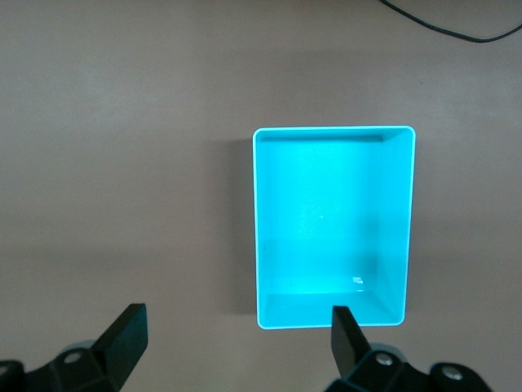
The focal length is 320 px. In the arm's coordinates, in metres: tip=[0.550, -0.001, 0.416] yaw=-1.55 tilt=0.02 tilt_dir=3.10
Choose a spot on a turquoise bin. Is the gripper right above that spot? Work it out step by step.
Turquoise bin: pixel (334, 185)
Where the gripper would land: (254, 208)
Offset right in the image ≈ 0.141 m
Offset up in the image ≈ 0.023 m
Image right, in the arm's axes = (cos(yaw), sin(yaw)) = (cos(-1.55), sin(-1.55)) = (0.021, -1.000)
Image up, in the arm's axes = (-sin(yaw), cos(yaw)) = (1.000, 0.021)
Move = offset right × image right + offset up × image up = 0.141 × (0.021, -1.000) + 0.023 × (1.000, 0.021) = (0.026, -0.141) m
Goal = tip + move = (0.550, -0.001) + (0.026, -0.141) = (0.576, -0.142) m
Length of the move = √(0.026² + (-0.141)²) = 0.143 m
Lined up (within 0.02 m)? 0.143 ≥ 0.02, so no
